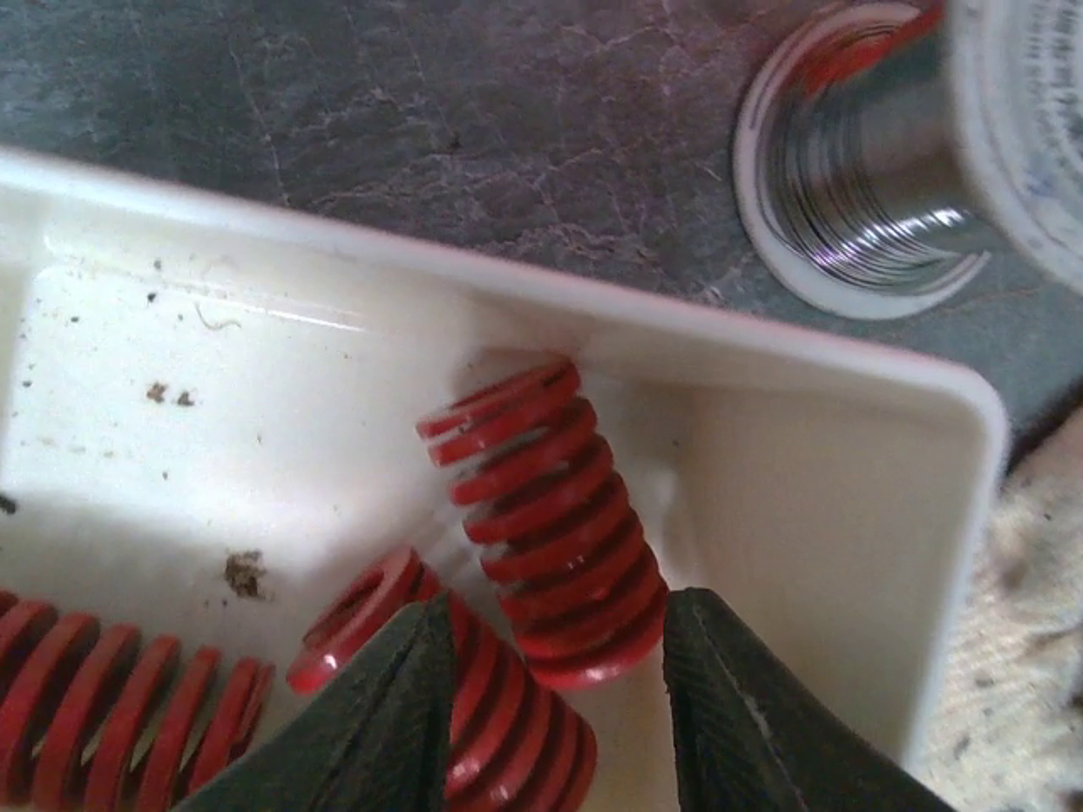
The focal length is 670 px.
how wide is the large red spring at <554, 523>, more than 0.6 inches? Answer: Yes
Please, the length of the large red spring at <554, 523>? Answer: 2.0 inches
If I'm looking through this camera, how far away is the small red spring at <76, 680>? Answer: 4.1 inches
